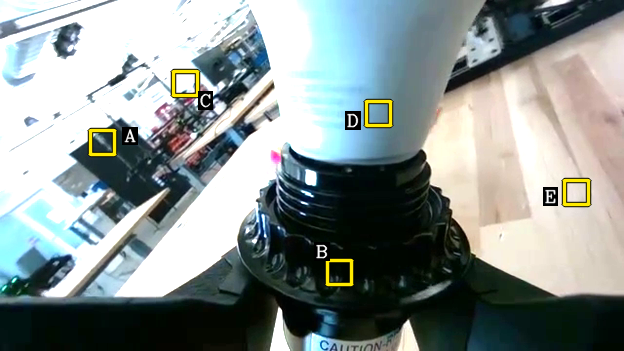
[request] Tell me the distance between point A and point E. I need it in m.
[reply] Approximately 4.3 meters
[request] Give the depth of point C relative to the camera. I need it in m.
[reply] Approximately 4.6 meters
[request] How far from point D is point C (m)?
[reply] Approximately 5.1 meters
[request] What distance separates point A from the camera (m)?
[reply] Approximately 3.6 meters
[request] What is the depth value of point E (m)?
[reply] Approximately 0.3 meters
